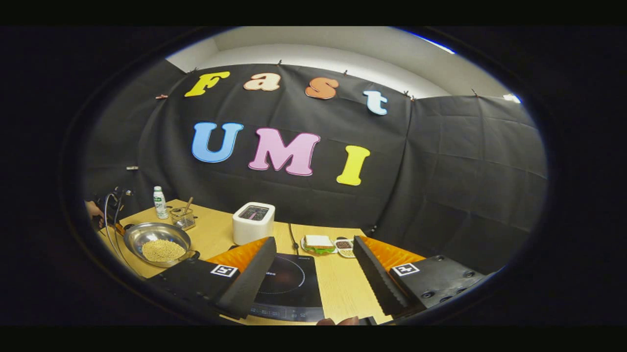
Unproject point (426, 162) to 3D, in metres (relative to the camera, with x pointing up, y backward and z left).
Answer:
(0.198, -0.754, -0.766)

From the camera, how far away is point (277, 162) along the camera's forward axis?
0.831 m

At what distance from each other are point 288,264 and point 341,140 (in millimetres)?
787

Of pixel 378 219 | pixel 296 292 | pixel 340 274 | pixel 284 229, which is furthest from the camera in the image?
pixel 378 219

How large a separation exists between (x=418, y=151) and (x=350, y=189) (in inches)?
23.81

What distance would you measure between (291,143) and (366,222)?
0.786 m

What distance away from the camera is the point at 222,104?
0.677m

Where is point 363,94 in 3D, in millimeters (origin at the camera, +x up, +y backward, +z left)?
(748, -785, -352)

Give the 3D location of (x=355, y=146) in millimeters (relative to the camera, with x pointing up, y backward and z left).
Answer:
(287, -863, -257)

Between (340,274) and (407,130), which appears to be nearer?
(340,274)

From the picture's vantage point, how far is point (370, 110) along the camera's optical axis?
815mm

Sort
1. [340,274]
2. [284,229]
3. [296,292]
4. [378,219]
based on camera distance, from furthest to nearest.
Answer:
[378,219] > [284,229] > [340,274] > [296,292]

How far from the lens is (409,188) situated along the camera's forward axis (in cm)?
86.9

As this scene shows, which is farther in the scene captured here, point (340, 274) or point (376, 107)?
point (376, 107)

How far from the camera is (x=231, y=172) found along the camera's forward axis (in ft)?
2.644

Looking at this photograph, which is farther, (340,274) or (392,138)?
(392,138)

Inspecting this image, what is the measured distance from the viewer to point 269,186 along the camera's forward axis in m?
0.854

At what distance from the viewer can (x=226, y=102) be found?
0.683m

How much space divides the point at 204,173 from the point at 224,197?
235 mm

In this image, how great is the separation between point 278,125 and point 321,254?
0.790 meters

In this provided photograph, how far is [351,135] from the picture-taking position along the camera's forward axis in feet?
2.771

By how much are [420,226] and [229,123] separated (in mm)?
1443

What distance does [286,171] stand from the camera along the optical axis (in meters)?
0.848
